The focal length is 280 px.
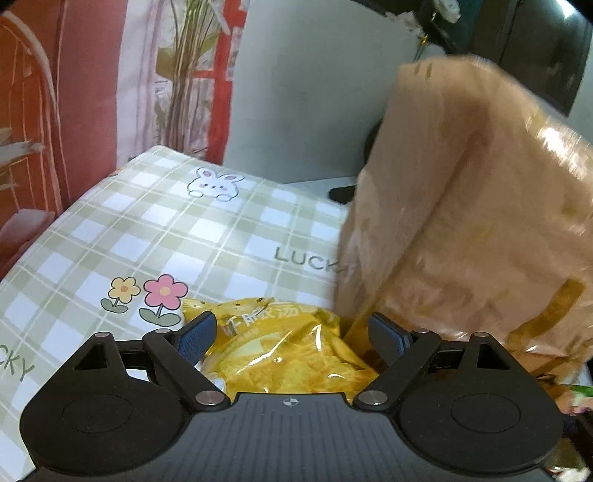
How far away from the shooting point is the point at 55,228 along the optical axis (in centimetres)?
23.5

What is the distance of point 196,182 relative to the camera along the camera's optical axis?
35.8cm

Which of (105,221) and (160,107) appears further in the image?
(160,107)

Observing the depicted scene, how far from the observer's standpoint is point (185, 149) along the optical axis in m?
0.553

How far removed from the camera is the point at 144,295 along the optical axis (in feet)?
0.707

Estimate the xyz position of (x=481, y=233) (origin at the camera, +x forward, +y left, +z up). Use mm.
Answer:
(102, -85, 8)

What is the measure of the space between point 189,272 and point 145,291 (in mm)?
47

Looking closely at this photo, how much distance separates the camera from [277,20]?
0.738 m

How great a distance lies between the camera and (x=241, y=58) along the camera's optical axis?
784mm

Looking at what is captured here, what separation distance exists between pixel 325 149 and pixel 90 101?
1.202 metres

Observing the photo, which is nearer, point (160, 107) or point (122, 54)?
point (122, 54)

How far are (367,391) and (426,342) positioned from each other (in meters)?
0.039

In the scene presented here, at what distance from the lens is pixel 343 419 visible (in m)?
0.052

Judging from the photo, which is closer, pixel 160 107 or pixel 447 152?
pixel 447 152

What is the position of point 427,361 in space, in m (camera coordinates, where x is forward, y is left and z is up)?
(0.075, -0.043, -0.035)

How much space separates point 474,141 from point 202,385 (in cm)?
12.4

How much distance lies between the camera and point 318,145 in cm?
128.3
